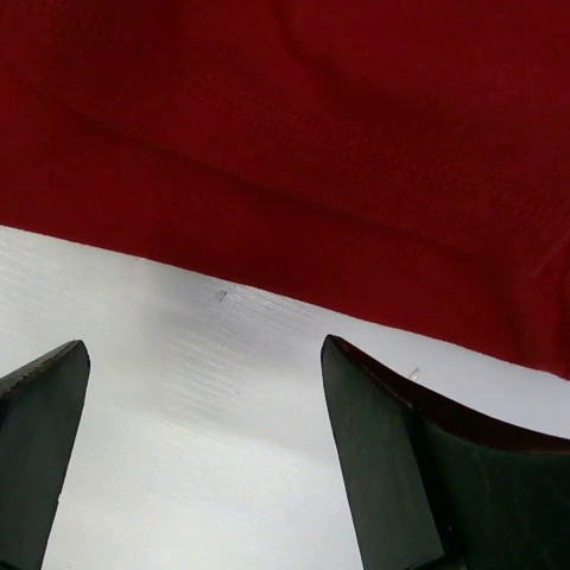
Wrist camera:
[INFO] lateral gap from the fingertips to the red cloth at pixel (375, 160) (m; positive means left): -0.06
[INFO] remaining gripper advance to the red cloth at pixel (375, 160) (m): 0.05
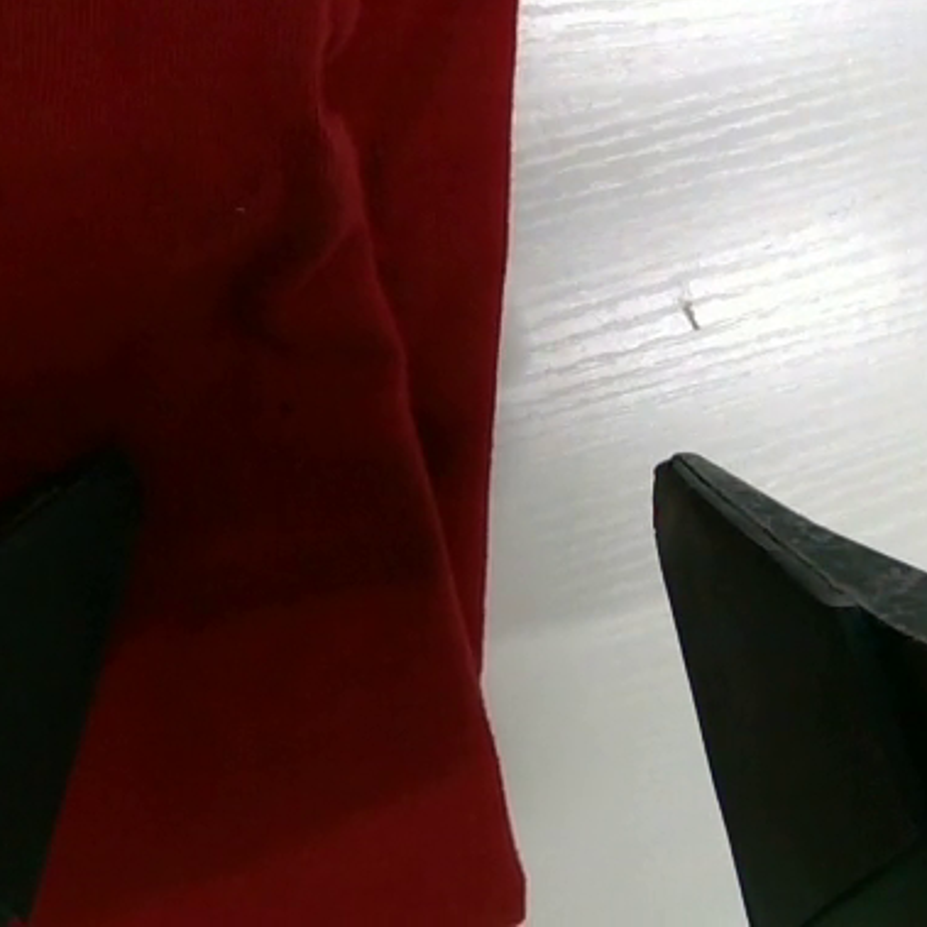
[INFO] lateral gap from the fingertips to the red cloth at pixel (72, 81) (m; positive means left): +0.04
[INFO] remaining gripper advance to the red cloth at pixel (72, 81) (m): 0.02
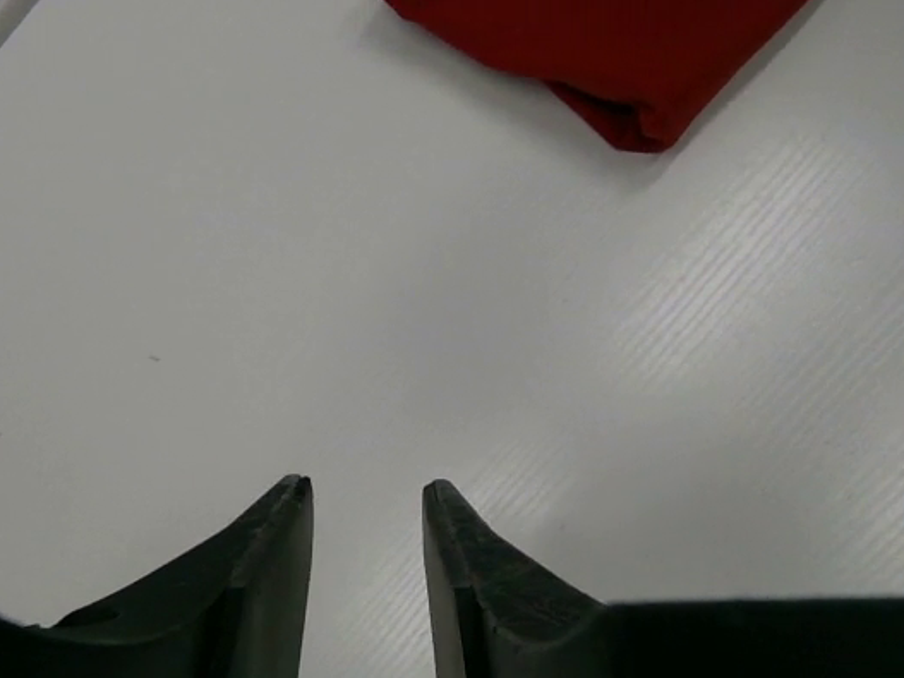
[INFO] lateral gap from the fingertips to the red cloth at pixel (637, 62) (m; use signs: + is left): -0.11
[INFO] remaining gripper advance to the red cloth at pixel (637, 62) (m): 0.22
